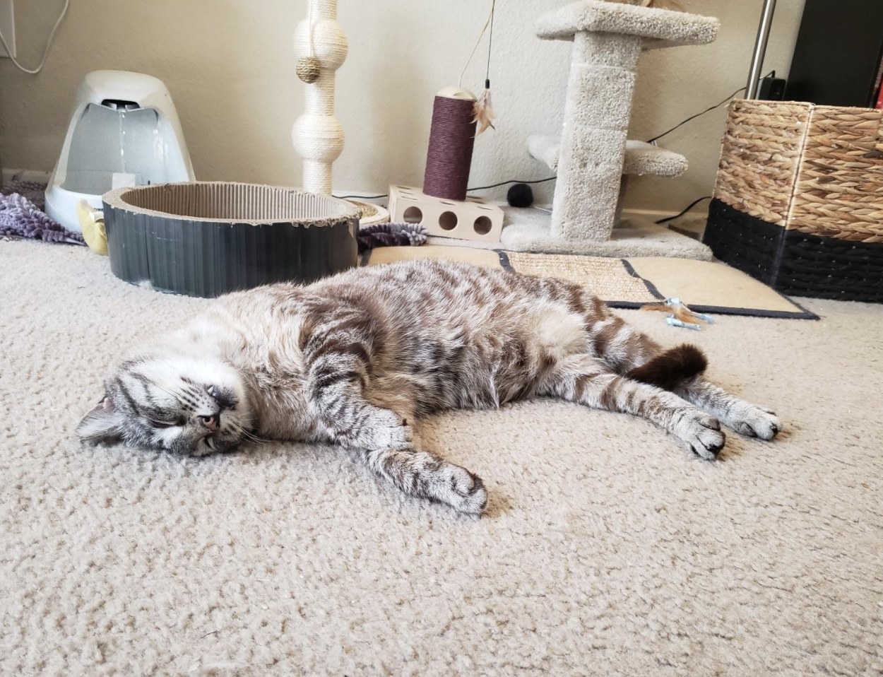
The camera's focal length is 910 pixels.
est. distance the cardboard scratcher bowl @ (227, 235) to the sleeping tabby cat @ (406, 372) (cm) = 39.0
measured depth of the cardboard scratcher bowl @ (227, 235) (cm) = 131.6
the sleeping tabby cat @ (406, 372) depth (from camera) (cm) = 110.4
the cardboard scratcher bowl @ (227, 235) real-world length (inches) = 14.5
